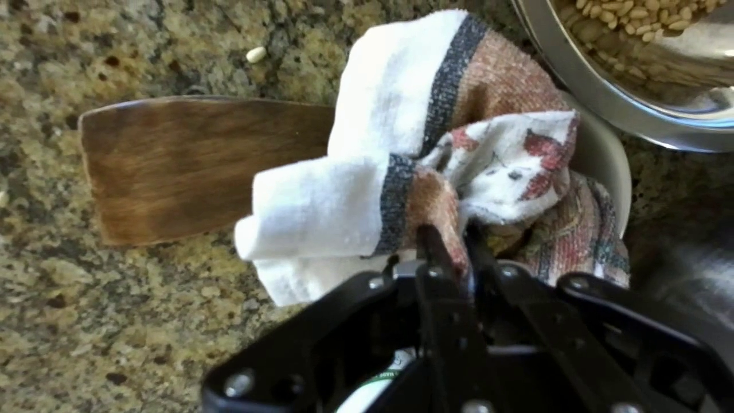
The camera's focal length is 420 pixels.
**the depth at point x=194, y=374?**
10.9 in

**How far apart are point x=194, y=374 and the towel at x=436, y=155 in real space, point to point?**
9.0 in

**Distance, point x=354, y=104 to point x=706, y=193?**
10.0 in

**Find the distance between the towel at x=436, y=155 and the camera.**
6.0 in

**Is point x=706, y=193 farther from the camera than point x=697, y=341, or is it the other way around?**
Point x=706, y=193

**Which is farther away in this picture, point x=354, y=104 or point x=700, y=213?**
Point x=700, y=213

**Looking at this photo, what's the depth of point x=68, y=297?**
9.6 in

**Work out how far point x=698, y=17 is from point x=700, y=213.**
4.4 in

